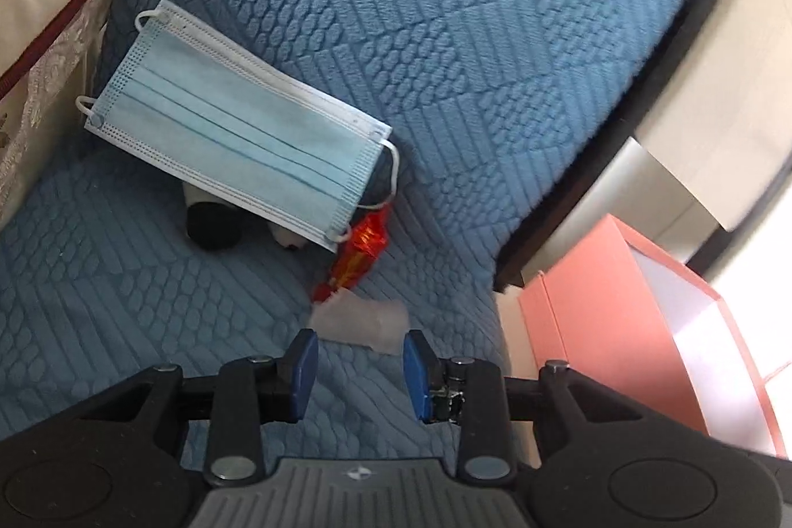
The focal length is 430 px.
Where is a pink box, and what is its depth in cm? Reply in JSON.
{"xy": [619, 308], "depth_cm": 28.6}
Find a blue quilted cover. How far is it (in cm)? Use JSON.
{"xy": [488, 18], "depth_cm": 25.0}
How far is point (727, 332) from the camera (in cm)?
40.3
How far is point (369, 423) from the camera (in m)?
0.23
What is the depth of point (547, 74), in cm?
27.6
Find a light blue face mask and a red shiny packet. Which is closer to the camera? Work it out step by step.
Light blue face mask: pixel (188, 100), depth ≈ 24.4 cm
Red shiny packet: pixel (367, 241), depth ≈ 26.9 cm
Compare the depths: 24.4 < 26.9
Answer: light blue face mask
